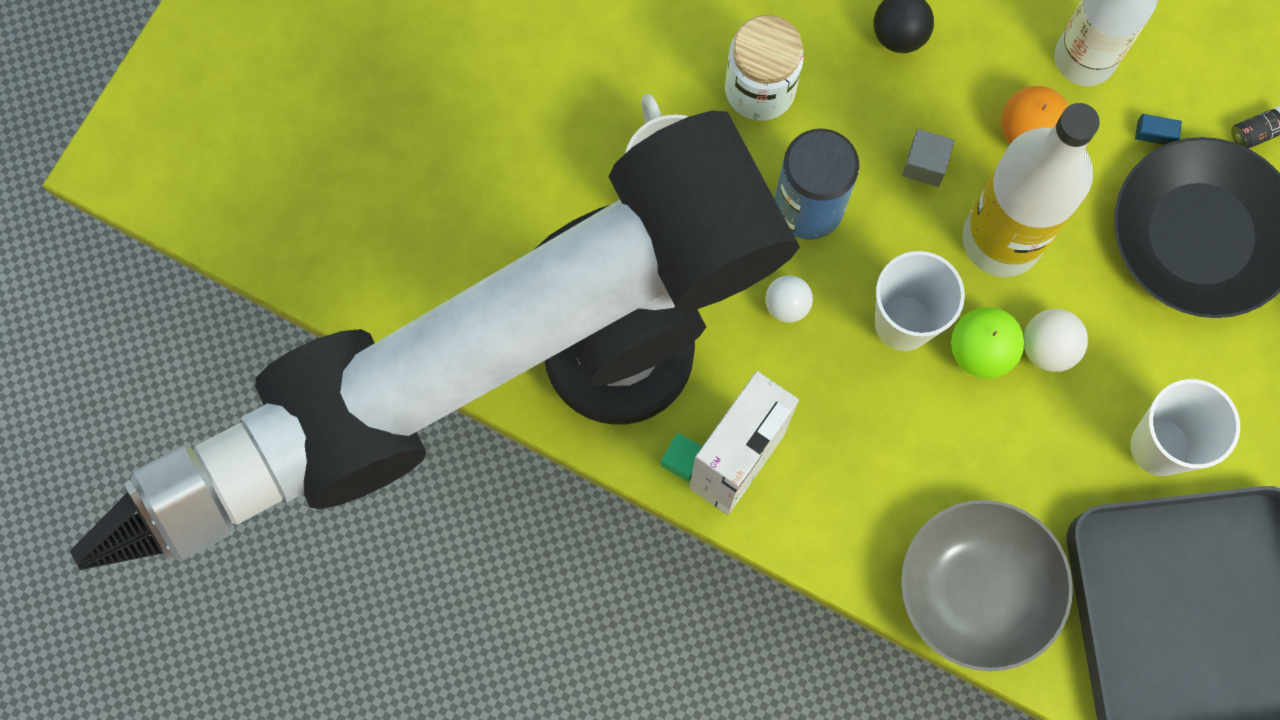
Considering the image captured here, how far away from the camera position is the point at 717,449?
4.919ft

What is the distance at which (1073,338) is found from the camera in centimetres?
163.1

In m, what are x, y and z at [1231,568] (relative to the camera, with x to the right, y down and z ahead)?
(0.526, 0.185, 1.635)

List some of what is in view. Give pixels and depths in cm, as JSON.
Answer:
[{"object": "bowl", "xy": [987, 585], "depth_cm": 162.9}, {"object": "battery", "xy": [1257, 128], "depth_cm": 170.8}]

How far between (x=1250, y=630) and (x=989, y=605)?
231mm

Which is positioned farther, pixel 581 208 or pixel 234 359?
pixel 234 359

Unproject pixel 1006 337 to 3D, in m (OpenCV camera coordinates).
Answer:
(0.324, -0.020, 1.627)

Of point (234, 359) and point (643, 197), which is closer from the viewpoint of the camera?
point (643, 197)

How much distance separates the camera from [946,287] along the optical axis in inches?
64.00

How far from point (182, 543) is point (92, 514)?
1.149m

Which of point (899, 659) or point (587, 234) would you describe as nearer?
point (587, 234)

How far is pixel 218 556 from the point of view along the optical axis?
254.5 centimetres

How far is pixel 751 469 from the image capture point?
151.8 centimetres

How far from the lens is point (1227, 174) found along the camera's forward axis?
171.5 centimetres

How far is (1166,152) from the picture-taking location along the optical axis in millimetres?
1706

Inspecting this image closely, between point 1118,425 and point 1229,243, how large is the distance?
0.672ft

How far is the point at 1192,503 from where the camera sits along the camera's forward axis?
1.649 m

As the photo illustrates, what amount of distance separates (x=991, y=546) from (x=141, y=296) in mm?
1452
